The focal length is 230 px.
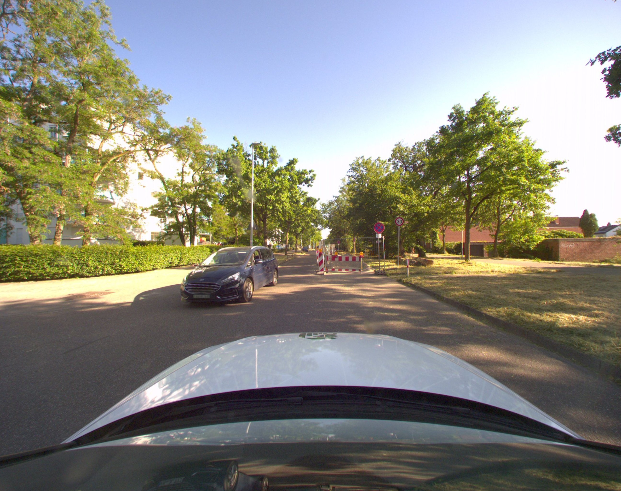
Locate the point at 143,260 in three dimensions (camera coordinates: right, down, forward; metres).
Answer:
(-9.78, 0.92, 13.27)

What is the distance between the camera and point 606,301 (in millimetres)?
5092

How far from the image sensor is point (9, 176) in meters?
13.2

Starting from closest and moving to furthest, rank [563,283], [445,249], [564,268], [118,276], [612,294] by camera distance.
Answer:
1. [612,294]
2. [563,283]
3. [118,276]
4. [564,268]
5. [445,249]

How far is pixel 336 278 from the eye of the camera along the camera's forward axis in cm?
1119

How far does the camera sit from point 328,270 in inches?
589

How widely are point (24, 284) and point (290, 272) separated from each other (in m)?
11.9

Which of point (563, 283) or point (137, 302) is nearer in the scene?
point (137, 302)

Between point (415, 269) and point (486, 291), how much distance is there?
6426 millimetres

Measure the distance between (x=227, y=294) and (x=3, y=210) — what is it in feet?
52.4

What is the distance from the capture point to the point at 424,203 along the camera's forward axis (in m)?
19.5

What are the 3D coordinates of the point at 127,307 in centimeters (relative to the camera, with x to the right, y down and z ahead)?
(-519, 174, 643)

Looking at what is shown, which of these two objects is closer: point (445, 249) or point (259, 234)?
point (445, 249)

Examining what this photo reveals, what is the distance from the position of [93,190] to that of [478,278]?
74.7 ft

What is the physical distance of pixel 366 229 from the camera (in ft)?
90.4

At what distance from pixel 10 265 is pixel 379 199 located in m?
21.5

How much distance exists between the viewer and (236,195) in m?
21.0

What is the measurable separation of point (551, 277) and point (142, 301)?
15187 mm

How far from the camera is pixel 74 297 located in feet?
24.9

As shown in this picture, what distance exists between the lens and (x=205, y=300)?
22.5ft

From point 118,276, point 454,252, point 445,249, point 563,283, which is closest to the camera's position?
point 563,283

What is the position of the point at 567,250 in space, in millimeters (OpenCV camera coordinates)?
(23487, 550, 21597)

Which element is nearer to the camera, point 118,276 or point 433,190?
point 118,276
